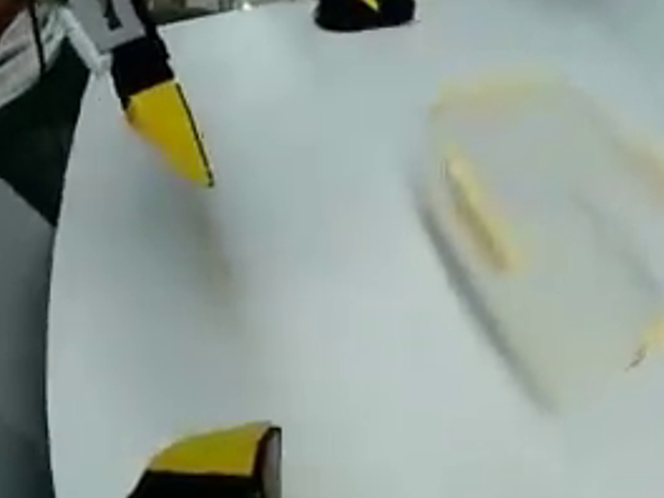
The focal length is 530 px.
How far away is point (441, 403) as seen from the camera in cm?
24.6

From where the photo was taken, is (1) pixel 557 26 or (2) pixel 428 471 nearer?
(2) pixel 428 471

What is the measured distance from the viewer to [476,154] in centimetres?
35.7

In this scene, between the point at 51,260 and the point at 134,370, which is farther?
the point at 51,260

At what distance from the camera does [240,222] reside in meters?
0.334

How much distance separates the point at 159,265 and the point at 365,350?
0.450 feet

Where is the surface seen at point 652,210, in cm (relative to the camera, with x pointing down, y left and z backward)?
(-2.3, -21.5, -31.1)

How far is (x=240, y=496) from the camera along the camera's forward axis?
88 millimetres

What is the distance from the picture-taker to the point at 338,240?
318mm

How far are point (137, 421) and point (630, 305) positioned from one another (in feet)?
0.903

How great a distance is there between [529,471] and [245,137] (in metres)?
0.294

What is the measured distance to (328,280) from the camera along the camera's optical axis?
11.82 inches

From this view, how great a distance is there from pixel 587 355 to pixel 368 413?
117 mm

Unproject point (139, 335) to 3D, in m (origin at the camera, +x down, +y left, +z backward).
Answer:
(0.050, 0.110, -0.285)

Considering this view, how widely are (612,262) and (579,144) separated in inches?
4.51

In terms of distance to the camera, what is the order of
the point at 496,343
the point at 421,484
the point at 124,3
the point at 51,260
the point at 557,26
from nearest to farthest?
the point at 124,3 < the point at 421,484 < the point at 496,343 < the point at 51,260 < the point at 557,26

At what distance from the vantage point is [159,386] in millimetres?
264

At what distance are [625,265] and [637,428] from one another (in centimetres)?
10.8

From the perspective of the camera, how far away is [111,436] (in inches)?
9.71

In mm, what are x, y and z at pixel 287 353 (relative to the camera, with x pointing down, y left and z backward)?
(54, 24, -272)

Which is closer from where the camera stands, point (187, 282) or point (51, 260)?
point (187, 282)

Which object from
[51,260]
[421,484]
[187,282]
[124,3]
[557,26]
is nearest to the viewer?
[124,3]

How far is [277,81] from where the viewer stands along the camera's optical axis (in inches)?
17.13
